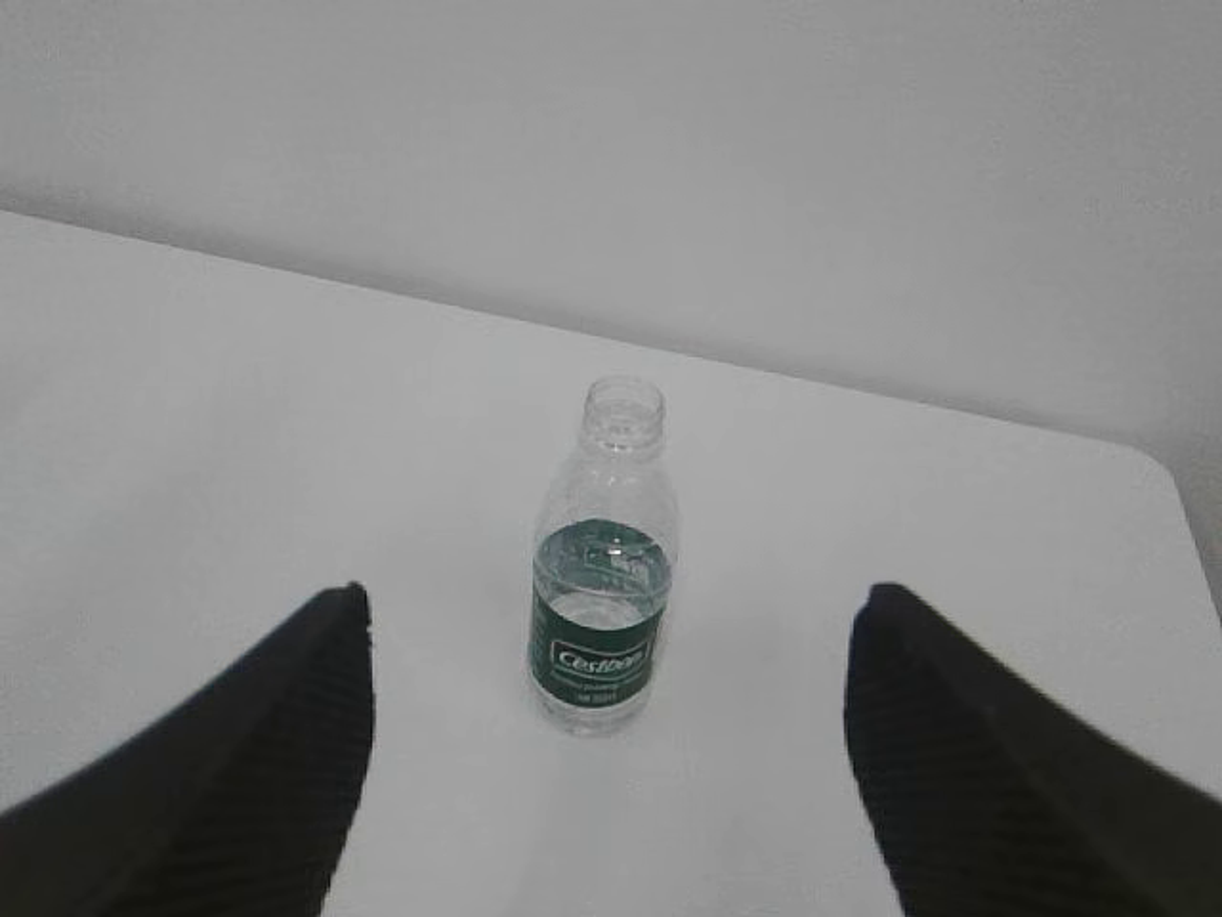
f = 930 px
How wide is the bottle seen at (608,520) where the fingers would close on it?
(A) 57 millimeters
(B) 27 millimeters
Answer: A
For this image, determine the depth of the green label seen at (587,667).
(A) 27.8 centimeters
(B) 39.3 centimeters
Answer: B
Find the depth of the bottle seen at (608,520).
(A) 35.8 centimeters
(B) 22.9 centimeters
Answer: A
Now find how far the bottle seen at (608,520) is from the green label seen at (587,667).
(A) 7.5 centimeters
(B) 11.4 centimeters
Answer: A
